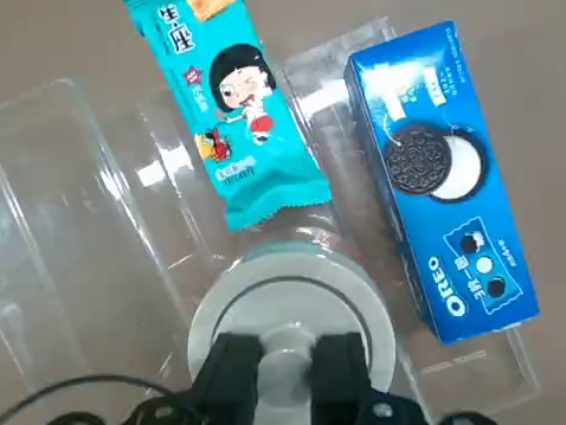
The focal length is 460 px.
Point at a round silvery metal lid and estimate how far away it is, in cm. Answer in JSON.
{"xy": [293, 295], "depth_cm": 16.6}
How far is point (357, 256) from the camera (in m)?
0.341
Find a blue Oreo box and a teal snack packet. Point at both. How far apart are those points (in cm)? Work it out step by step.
Blue Oreo box: at (422, 124), depth ≈ 25.4 cm
Teal snack packet: at (192, 18), depth ≈ 20.7 cm
Difference across the image ≈ 12.2 cm
Depth difference = 25.4 − 20.7 = 4.7 cm
Straight-line distance = √(difference across the image² + depth difference²) = √(12.2² + 4.7²) = 13.1 cm
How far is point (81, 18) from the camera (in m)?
0.324
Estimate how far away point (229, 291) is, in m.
0.169
